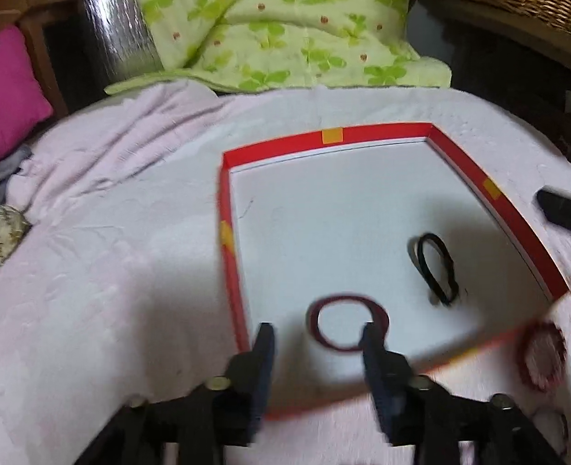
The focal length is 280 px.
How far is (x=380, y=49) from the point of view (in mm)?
582

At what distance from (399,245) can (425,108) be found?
1.142 ft

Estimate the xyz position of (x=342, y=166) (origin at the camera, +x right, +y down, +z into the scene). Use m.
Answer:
(0.060, -0.072, 0.295)

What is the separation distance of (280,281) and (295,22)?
661mm

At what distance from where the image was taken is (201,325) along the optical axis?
7.92 inches

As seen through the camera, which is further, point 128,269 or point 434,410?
point 128,269

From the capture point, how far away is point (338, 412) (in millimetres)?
148

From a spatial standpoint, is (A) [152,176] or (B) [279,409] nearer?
(B) [279,409]

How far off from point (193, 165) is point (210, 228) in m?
0.139

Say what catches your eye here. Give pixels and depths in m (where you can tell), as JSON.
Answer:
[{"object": "red-rimmed tray", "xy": [462, 158], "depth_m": 0.269}, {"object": "black hair tie", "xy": [437, 274]}, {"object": "dark red bead bracelet", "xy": [540, 354]}, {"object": "maroon hair tie", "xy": [345, 321]}, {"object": "green quilt", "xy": [269, 12]}]

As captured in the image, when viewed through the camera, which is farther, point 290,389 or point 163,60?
point 163,60

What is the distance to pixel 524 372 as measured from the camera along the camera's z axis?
0.134 meters

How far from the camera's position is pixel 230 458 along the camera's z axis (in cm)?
13.5

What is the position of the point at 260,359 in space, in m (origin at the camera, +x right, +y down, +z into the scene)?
(-0.010, 0.044, 0.091)

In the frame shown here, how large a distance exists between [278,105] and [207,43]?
0.387m

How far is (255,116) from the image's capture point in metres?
0.431

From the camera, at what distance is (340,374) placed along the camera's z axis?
160 millimetres

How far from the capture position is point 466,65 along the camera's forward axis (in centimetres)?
74.9
